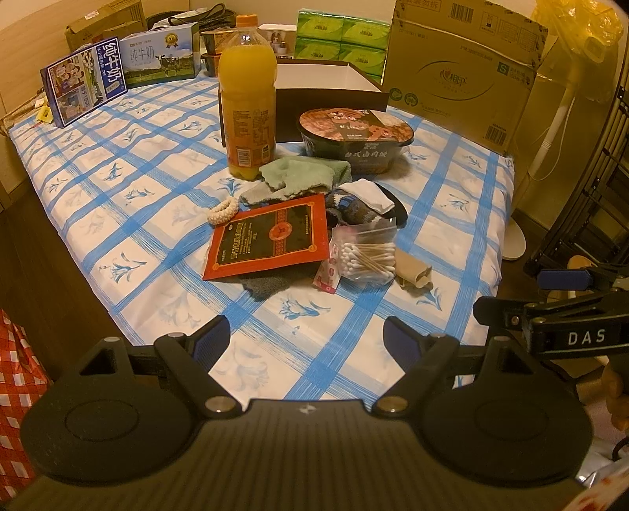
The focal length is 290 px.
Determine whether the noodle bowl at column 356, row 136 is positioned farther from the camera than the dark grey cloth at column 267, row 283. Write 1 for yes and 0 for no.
1
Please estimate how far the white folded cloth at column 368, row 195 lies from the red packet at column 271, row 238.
The Euclidean distance from the white folded cloth at column 368, row 195 to the red packet at column 271, row 238 measures 161 millimeters.
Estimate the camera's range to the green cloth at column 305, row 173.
Along the camera's viewing axis, the green cloth at column 305, row 173 is 403 millimeters out.
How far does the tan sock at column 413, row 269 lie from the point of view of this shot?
From the lens, the tan sock at column 413, row 269 is about 365 millimeters away.
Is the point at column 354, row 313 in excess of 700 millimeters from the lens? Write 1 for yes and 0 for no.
0
